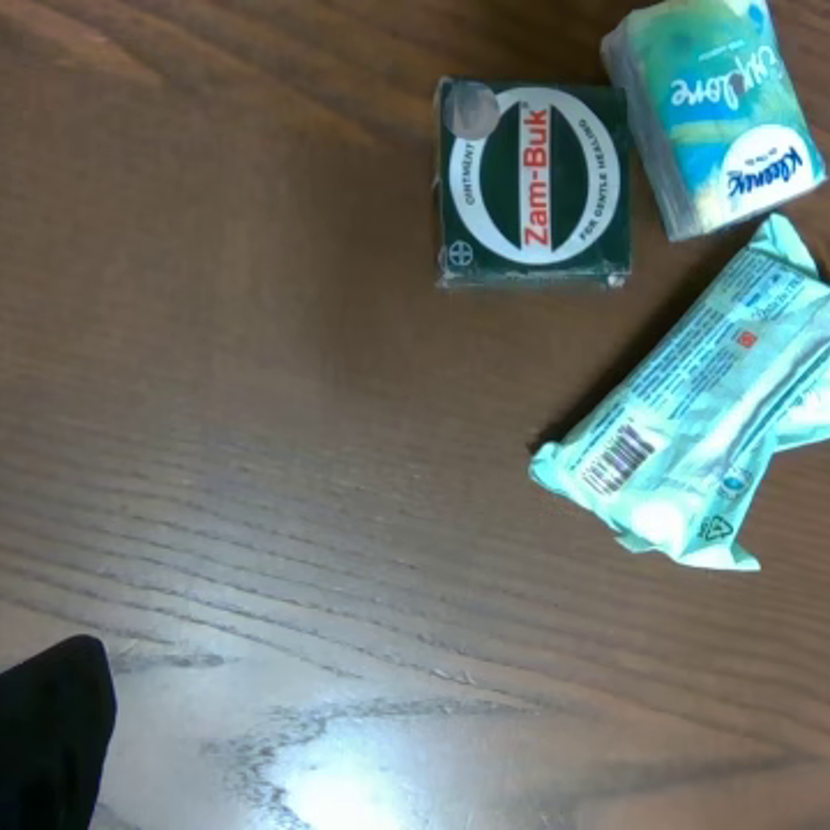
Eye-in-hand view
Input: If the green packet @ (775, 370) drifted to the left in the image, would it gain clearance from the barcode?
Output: No.
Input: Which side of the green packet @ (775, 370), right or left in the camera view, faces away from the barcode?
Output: Right.
